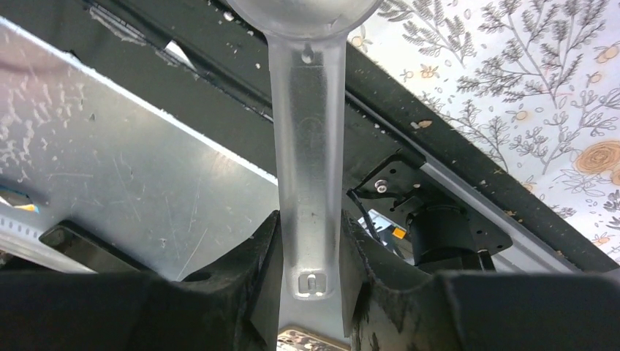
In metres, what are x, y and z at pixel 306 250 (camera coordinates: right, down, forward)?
(-0.003, 0.029, 0.129)

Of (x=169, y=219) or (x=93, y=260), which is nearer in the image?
(x=169, y=219)

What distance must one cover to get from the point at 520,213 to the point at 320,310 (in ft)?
1.15

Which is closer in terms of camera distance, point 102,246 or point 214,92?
point 214,92

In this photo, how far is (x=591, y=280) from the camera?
3.3 cm

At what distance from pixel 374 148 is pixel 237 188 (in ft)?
0.54

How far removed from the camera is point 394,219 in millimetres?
367

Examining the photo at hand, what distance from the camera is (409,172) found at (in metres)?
0.32

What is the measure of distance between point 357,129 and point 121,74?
0.22 meters

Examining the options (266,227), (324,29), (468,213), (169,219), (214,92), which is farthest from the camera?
(169,219)

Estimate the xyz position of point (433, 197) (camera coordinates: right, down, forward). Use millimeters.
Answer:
(129, 20, 338)

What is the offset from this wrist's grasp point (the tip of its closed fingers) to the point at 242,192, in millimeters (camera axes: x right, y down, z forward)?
(-83, -2, 224)

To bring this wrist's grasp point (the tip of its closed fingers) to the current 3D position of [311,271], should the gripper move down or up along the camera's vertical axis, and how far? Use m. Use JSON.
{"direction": "down", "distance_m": 0.021}

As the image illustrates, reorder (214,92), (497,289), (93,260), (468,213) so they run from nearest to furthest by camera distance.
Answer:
(497,289)
(214,92)
(468,213)
(93,260)

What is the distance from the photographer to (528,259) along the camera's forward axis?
1.330ft

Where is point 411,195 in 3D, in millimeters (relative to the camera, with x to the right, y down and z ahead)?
(106, 18, 340)

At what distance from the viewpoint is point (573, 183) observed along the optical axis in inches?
12.55

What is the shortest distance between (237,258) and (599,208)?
414mm

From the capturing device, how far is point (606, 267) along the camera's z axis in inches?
16.52

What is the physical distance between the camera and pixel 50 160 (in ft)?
1.23

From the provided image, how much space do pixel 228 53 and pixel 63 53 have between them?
151 mm

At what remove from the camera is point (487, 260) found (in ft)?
0.90

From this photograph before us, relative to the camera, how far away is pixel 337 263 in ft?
0.45

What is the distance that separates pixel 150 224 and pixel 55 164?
13.2 cm

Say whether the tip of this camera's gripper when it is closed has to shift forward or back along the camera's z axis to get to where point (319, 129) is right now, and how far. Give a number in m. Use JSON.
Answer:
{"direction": "back", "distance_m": 0.044}

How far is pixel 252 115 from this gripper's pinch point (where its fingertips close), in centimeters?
18.0

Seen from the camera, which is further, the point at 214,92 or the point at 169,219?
the point at 169,219
